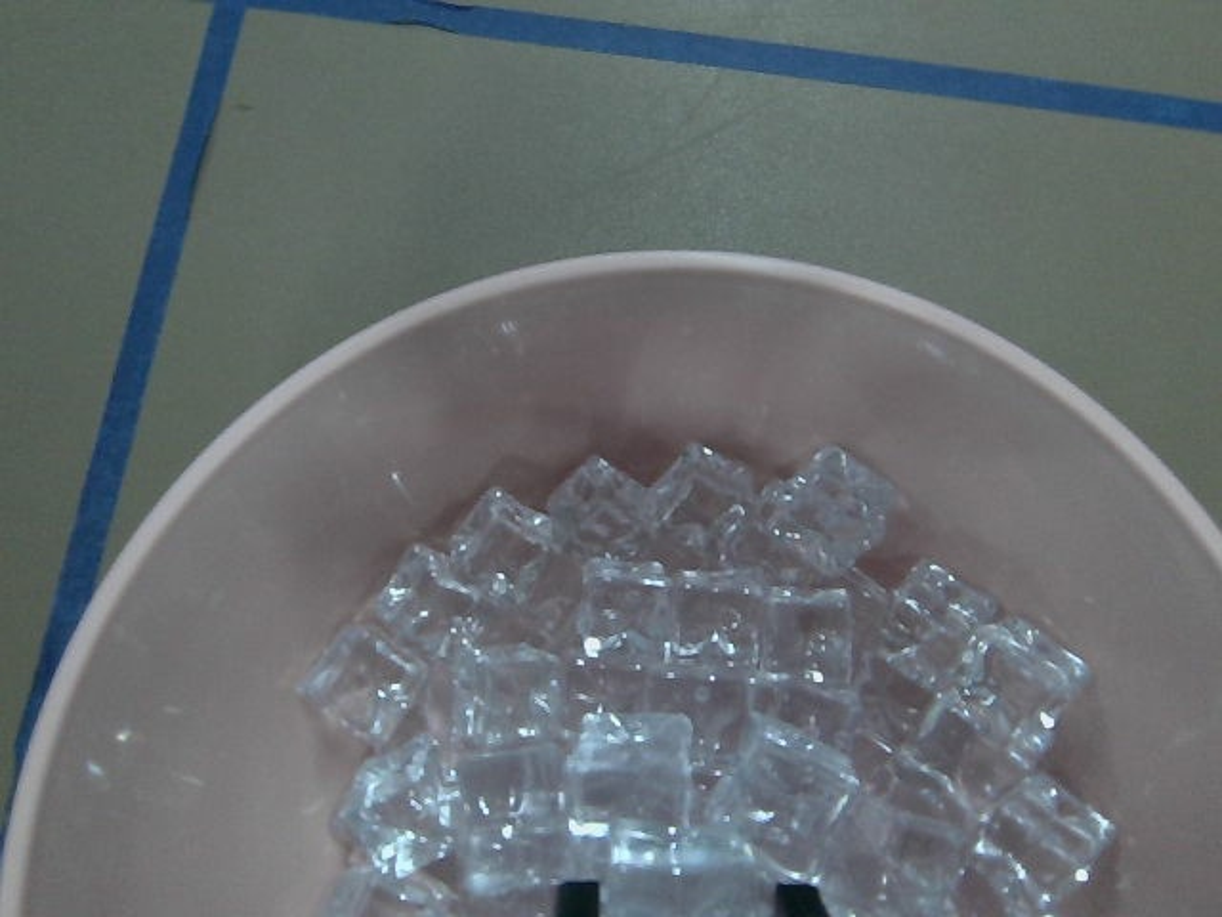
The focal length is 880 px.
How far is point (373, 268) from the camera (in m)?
0.25
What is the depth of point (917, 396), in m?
0.16
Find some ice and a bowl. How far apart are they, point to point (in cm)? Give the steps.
Ice: at (363, 682), depth ~ 19.3 cm
Bowl: at (180, 788), depth ~ 16.5 cm
Offset in the image plane ~ 2.9 cm
Depth offset = 19.3 - 16.5 = 2.8 cm
Straight-line distance = sqrt(offset in the image plane**2 + depth offset**2) = sqrt(2.9**2 + 2.8**2) = 4.0 cm
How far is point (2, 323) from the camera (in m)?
0.25
